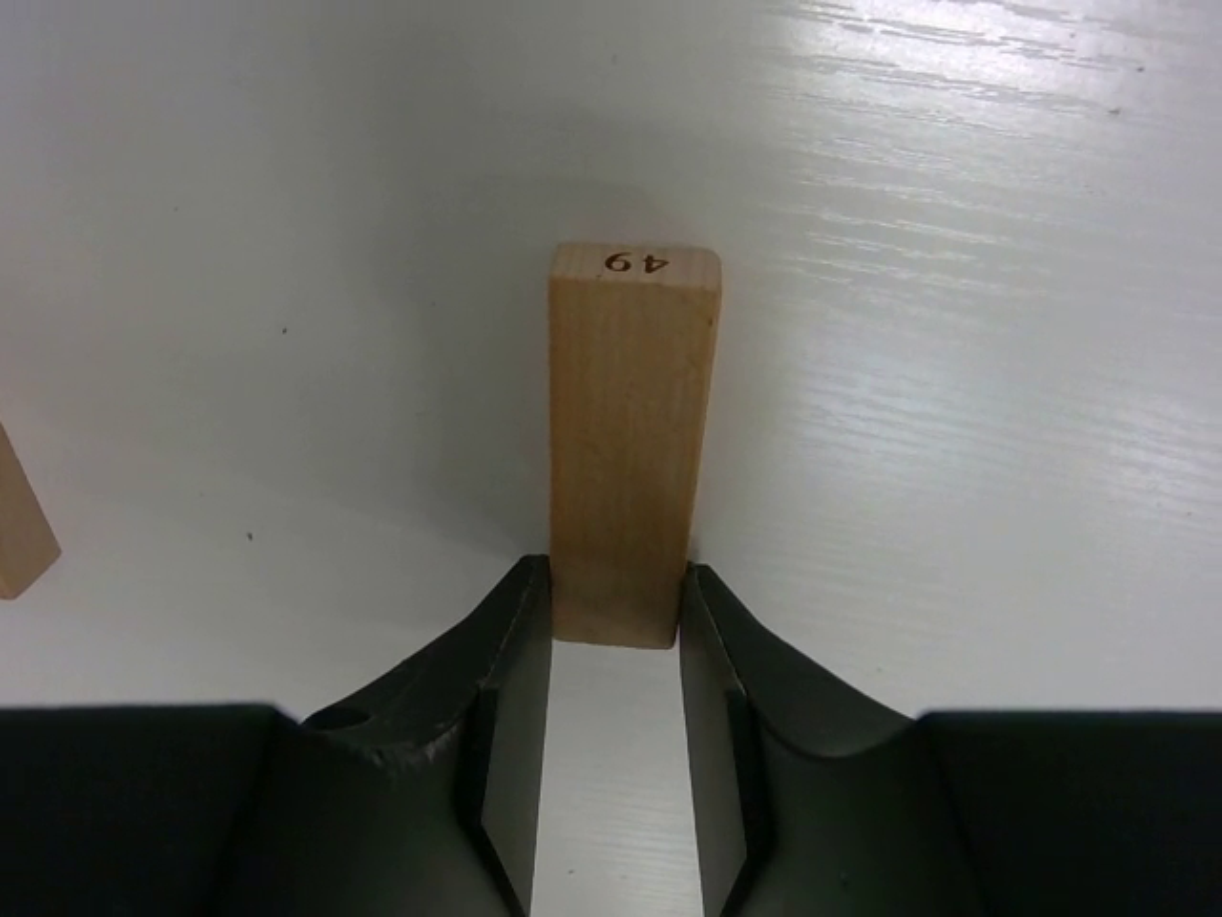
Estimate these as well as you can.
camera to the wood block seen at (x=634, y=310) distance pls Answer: 10.6 cm
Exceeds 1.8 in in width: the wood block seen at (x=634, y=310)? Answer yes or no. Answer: No
